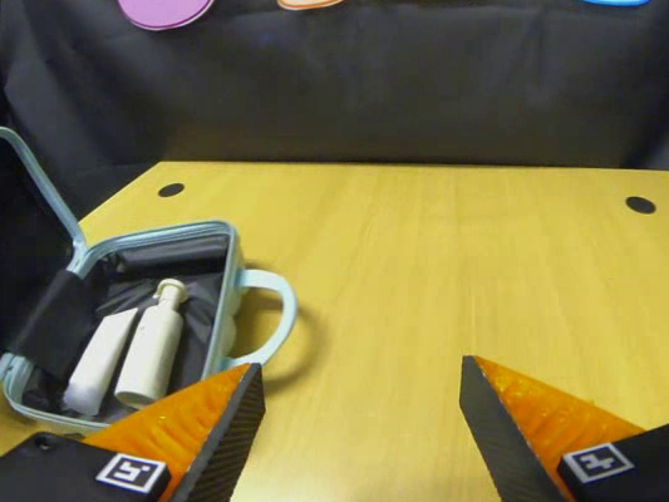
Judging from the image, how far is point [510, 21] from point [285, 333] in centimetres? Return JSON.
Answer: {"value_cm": 64.7}
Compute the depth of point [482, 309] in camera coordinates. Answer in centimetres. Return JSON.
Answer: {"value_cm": 45.3}
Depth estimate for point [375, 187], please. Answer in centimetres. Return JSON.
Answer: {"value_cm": 72.4}
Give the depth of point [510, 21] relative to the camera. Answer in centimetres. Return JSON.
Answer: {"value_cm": 52.5}
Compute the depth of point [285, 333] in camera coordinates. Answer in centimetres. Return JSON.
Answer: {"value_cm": 38.7}
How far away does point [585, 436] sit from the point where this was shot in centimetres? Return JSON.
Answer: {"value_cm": 8.5}
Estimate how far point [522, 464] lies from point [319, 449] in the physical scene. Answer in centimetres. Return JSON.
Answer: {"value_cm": 29.6}
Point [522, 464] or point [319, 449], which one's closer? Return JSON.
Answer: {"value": "point [522, 464]"}
